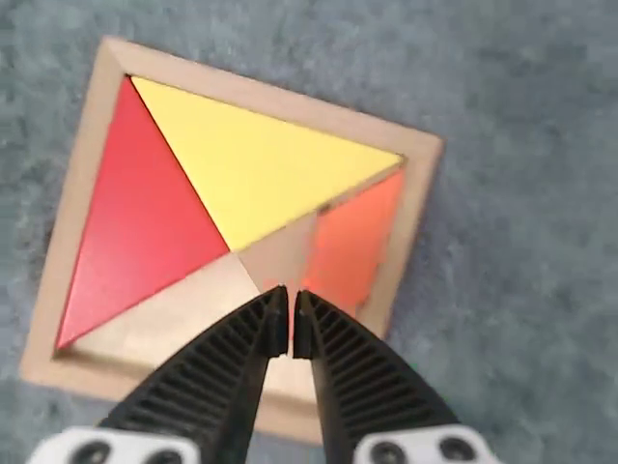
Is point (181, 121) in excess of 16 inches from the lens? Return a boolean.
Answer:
false
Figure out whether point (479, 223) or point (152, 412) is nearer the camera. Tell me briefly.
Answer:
Point (152, 412).
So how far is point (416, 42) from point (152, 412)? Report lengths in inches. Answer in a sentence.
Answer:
They're about 6.0 inches apart.
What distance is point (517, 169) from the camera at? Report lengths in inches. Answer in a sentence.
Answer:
The depth is 6.8 inches.
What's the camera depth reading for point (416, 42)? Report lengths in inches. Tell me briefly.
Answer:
About 6.6 inches from the camera.
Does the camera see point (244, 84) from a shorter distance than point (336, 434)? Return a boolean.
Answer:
false
